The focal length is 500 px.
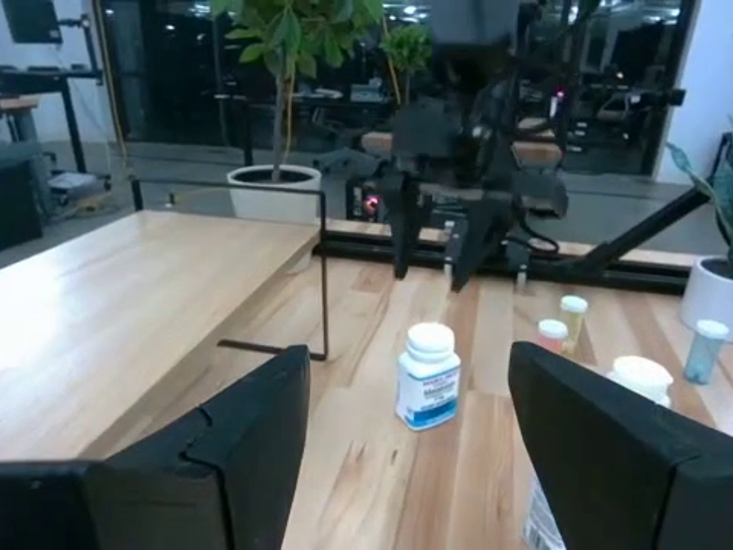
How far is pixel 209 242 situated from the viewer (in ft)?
1.397

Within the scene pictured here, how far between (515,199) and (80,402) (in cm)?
31.0

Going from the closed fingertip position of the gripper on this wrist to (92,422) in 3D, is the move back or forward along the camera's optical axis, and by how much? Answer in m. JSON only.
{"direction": "forward", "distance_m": 0.104}

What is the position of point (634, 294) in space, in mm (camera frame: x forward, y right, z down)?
(700, 380, 27)

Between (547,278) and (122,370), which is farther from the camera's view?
(547,278)

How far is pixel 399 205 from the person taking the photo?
420 mm

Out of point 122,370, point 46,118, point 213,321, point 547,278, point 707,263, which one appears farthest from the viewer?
point 46,118

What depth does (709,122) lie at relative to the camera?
3.947 m

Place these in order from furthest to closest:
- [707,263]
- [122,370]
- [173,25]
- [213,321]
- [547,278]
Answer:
[173,25] → [547,278] → [707,263] → [213,321] → [122,370]

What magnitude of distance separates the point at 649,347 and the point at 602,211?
134.05 inches

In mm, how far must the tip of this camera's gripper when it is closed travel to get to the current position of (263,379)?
37

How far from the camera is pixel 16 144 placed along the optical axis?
3.429 m

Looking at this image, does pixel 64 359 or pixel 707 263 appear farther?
pixel 707 263

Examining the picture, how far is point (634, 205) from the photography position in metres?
3.785

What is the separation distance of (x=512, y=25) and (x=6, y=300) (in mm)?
378

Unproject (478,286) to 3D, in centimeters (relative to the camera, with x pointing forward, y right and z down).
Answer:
(71.0, 16.1, 1.7)

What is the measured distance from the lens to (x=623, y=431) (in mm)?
67

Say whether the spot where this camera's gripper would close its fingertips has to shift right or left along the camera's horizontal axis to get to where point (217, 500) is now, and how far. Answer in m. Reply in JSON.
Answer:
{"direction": "left", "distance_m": 0.027}

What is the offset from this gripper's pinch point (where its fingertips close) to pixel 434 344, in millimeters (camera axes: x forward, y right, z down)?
(296, 46, 37)

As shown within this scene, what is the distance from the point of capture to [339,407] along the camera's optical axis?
45.7 centimetres

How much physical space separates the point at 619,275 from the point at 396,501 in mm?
517

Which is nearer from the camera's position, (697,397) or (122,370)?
(122,370)

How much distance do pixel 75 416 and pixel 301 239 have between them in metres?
0.252

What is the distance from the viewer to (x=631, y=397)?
7.7 centimetres

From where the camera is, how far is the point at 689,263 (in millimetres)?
778

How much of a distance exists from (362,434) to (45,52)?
457.9 centimetres

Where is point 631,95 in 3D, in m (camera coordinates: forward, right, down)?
(1.900, 1.019, -0.689)
